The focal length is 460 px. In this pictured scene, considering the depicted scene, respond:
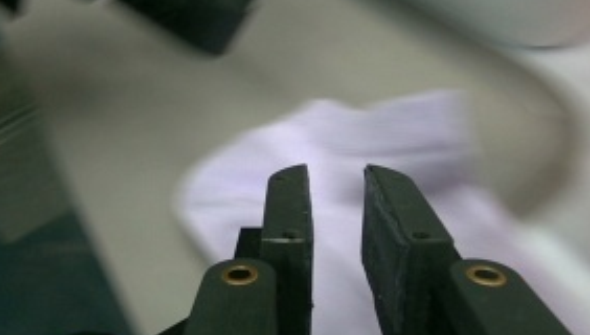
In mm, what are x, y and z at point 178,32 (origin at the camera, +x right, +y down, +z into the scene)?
(-38, -44, 150)

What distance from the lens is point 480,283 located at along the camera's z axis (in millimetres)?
66

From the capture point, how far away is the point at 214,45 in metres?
0.15

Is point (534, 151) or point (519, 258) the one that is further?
point (534, 151)

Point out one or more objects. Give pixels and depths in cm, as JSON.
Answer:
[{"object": "sock", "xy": [358, 147], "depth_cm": 17.5}]

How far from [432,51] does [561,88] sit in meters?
0.06

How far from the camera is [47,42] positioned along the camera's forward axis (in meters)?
0.25

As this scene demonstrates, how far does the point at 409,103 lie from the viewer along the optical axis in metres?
0.19

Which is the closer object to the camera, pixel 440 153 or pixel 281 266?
pixel 281 266

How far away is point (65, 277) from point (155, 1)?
0.327 ft

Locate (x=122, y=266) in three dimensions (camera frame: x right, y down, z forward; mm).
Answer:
(-61, 35, 159)

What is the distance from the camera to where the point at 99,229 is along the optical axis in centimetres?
17.0

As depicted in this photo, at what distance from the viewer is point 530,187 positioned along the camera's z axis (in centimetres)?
15.6

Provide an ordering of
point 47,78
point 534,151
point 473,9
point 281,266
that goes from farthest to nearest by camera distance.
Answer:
point 47,78 > point 473,9 > point 534,151 > point 281,266

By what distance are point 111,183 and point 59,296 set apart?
4.8 centimetres

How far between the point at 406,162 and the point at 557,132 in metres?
0.06

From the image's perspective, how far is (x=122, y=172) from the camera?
0.18 meters

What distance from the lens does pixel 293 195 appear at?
0.295ft
